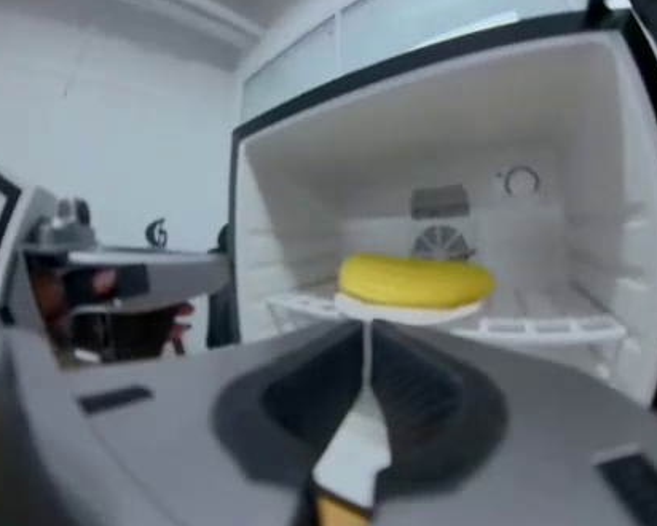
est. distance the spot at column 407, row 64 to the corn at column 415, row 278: 17.0 cm
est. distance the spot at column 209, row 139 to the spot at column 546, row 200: 217.5 cm
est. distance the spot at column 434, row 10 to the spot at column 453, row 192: 97.4 cm
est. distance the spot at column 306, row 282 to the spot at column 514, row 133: 33.5 cm
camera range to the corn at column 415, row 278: 19.6 cm
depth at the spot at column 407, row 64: 12.8 cm
